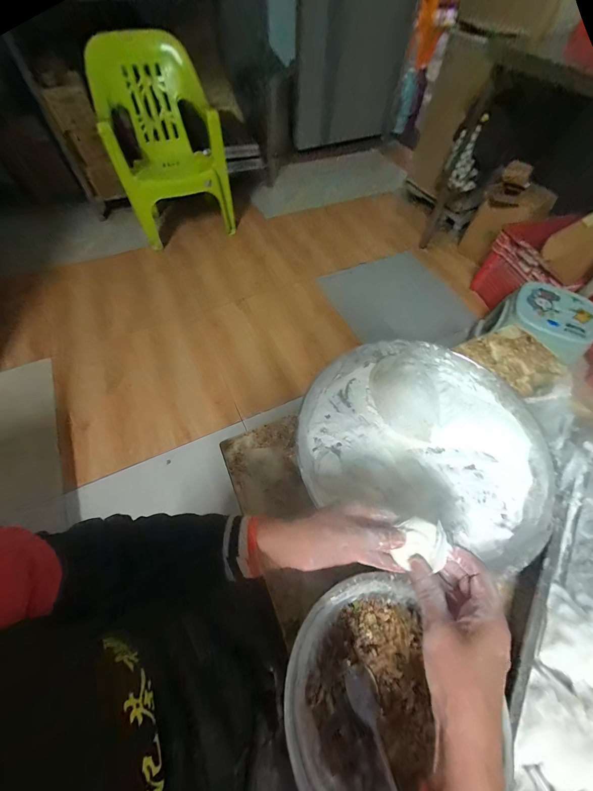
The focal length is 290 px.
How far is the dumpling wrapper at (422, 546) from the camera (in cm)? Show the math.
Opposite edges: (390, 551), (451, 551)
True size ≈ 6.2 cm
Size in the image = 451 − 390 = 61 px
Distance from the camera = focal length × true size ÷ size in the image = 290 × 6.2 ÷ 61 = 29.5 cm
